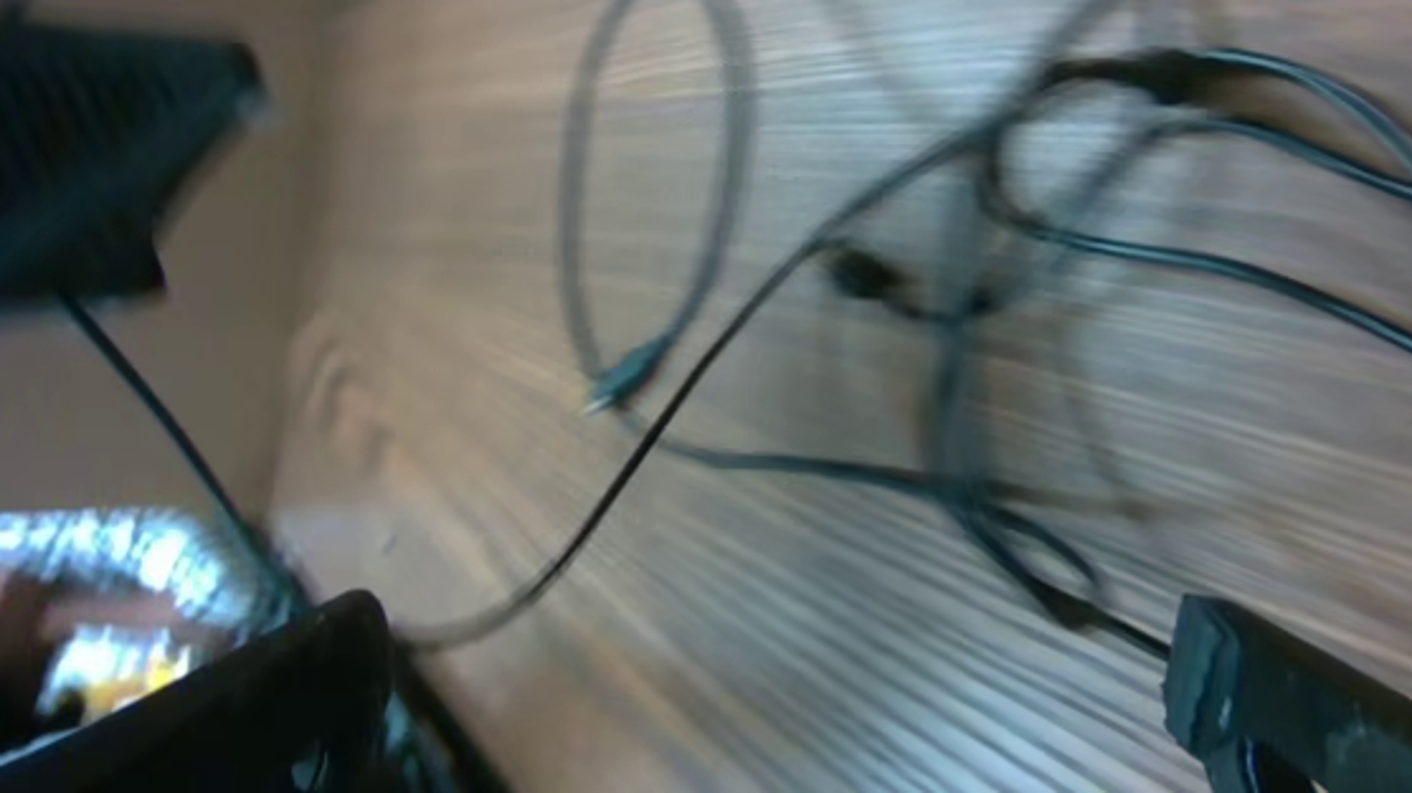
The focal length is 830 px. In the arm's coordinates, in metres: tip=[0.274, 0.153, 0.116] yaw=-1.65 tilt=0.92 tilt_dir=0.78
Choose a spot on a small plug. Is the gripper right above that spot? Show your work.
Small plug: pixel (629, 376)
Spot straight below the gripper: (1198, 540)
Offset right in the image ~ -0.235 m
Offset up in the image ~ 0.048 m
Image right, in the arm's axes = (cos(yaw), sin(yaw)) = (cos(-1.65), sin(-1.65)) = (-0.079, -0.997)
Image up, in the arm's axes = (-sin(yaw), cos(yaw)) = (0.997, -0.079)
Move = offset right * image right + offset up * image up = -0.235 * (-0.079, -0.997) + 0.048 * (0.997, -0.079) = (0.066, 0.231) m
Goal = tip + move = (0.274, 0.153) + (0.066, 0.231) = (0.340, 0.384) m
Distance to move = sqrt(0.066**2 + 0.231**2) = 0.240 m
Lined up (within 0.02 m)? 0.240 >= 0.02, so no
